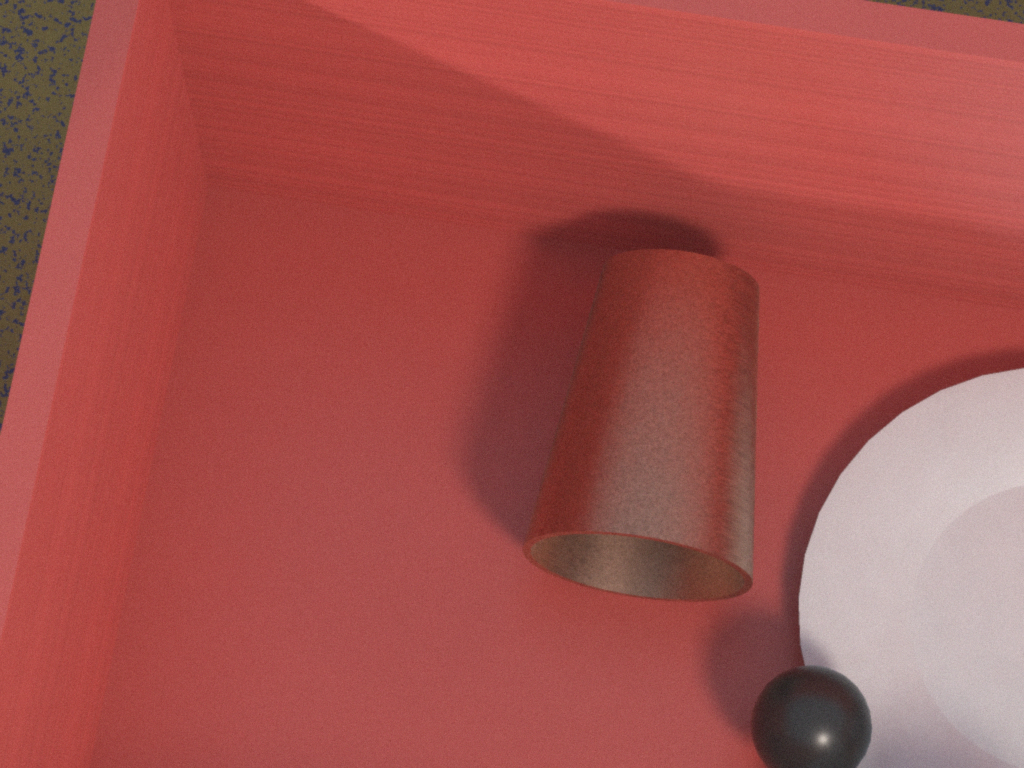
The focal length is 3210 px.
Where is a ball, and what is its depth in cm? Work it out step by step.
Pixel: (811, 720)
Edges: (751, 716), (870, 716)
Apparent size = 870 − 751 = 119 px
Actual size ≈ 4.2 cm
Distance = focal length × actual size / apparent size = 3210 × 4.2 / 119 = 113.3 cm
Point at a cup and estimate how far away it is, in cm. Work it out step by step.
Pixel: (657, 435)
Edges: (633, 596), (682, 251)
Apparent size = √((682 − 633)² + (596 − 251)²) = 348 px
Actual size ≈ 13.0 cm
Distance = focal length × actual size / apparent size = 3210 × 13.0 / 348 = 119.9 cm
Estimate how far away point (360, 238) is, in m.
1.225
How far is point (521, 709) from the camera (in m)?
1.168
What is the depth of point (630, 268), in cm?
115.3
